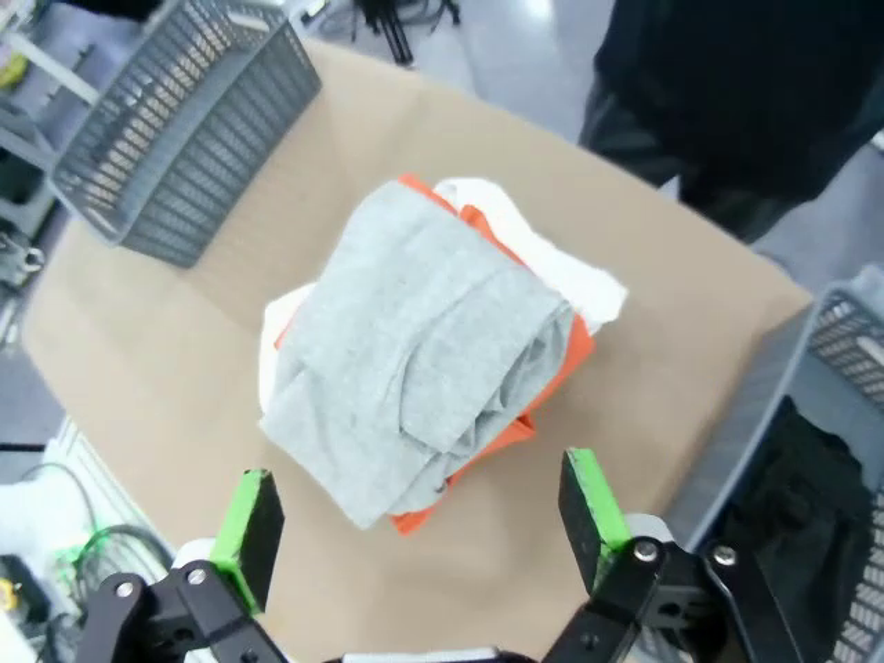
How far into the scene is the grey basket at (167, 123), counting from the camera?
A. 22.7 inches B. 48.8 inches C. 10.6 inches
A. 22.7 inches
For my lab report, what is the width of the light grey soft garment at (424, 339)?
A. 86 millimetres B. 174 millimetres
B. 174 millimetres
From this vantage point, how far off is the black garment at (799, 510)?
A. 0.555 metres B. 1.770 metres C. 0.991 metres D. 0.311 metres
D. 0.311 metres
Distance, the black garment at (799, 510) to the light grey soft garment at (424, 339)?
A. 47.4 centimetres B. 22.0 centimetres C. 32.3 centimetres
C. 32.3 centimetres
